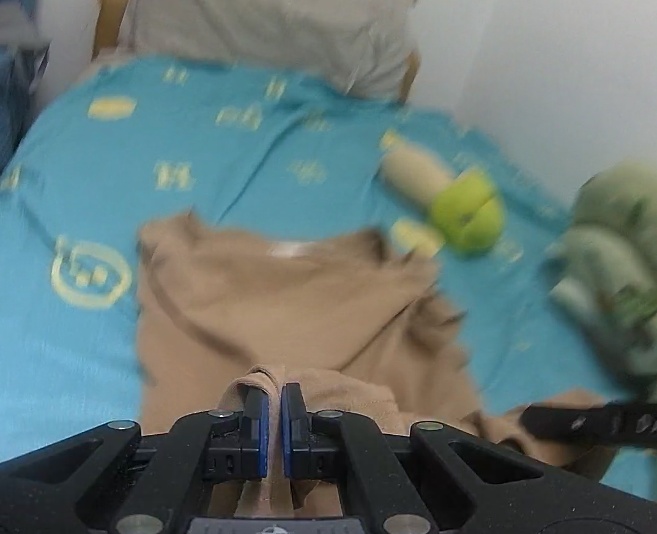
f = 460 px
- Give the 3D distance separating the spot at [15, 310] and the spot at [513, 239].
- 663mm
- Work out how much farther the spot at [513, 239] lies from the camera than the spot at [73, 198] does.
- 291mm
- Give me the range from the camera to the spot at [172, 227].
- 364mm
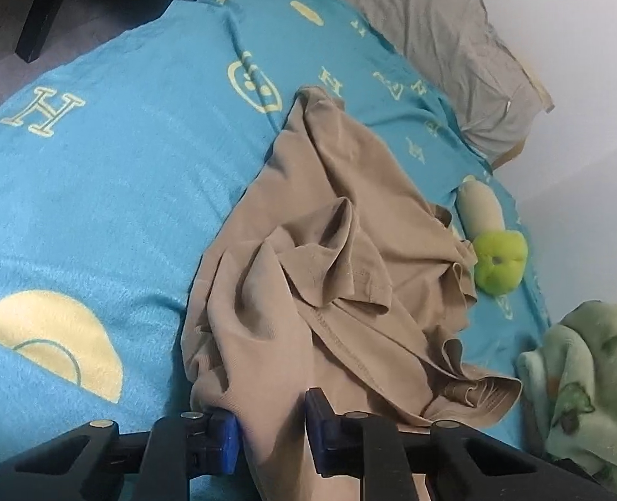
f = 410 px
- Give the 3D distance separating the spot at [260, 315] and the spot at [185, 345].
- 38mm
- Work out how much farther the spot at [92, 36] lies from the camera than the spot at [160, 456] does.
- 730mm
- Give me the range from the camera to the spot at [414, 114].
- 688mm
